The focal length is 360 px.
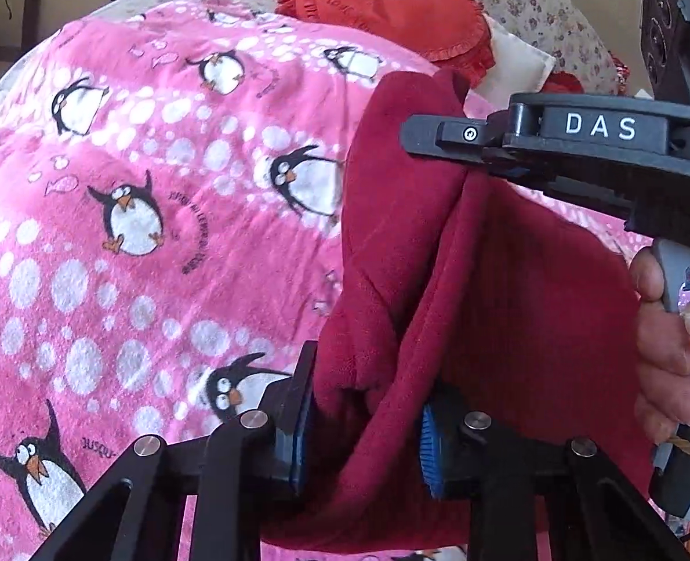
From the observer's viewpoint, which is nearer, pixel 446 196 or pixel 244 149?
pixel 446 196

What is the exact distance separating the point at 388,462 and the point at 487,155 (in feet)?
0.322

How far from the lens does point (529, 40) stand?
2.163 ft

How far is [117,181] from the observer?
0.163 meters

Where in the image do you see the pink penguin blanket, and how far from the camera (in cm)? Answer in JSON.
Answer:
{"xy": [135, 237], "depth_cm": 15.5}

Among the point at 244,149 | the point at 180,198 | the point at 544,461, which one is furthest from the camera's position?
the point at 244,149

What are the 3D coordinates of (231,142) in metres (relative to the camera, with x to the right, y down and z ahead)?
(-0.073, -0.086, 0.206)

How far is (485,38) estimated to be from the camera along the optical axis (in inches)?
20.70

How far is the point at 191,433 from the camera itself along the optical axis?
136 mm

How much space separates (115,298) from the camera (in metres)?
0.139

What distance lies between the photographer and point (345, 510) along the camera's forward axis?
75mm

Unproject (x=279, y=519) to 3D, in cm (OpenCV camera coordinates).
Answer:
(-1.8, 6.1, 7.6)

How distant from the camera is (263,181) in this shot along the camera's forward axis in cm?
21.3

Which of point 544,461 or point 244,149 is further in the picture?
point 244,149

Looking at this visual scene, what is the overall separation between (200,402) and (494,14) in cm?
93.7

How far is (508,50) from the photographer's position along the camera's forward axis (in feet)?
1.991

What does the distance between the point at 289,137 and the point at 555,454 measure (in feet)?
0.718

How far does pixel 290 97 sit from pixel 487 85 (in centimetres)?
56.0

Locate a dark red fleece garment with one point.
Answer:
[483,285]
